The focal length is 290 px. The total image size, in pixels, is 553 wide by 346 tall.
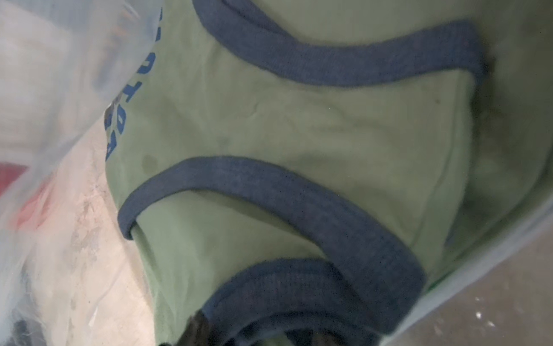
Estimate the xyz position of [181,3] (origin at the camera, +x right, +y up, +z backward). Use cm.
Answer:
(-6.6, 10.9, -19.2)

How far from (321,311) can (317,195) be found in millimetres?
35

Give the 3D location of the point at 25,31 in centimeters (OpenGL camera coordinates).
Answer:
(-41.1, 21.6, -44.2)

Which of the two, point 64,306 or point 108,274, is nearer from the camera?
point 108,274

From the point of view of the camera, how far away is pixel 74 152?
37.4 cm

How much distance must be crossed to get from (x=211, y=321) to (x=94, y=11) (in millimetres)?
504

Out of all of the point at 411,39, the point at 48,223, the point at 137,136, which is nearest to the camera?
the point at 411,39

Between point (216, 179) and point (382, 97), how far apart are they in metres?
0.076

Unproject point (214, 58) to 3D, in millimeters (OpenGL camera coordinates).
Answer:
(-36, 60, -159)

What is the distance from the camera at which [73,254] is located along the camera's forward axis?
0.321 m

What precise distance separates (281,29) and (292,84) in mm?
27

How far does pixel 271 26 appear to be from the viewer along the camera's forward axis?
0.134 m

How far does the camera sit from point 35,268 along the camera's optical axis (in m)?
0.384

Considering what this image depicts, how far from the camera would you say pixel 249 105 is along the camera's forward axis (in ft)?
0.450

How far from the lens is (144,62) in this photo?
0.209 meters

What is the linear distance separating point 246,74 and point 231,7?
4.3cm

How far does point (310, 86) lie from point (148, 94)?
0.134 metres

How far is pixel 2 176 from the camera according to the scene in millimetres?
379

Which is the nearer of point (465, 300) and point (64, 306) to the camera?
point (465, 300)

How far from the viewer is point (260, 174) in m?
0.118

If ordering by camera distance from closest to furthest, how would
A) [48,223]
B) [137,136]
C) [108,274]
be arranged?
1. [137,136]
2. [108,274]
3. [48,223]

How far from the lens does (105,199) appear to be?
0.296 meters
